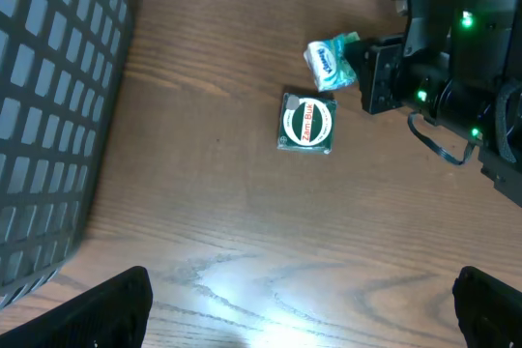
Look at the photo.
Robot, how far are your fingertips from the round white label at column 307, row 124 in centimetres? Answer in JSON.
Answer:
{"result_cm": 28.3}
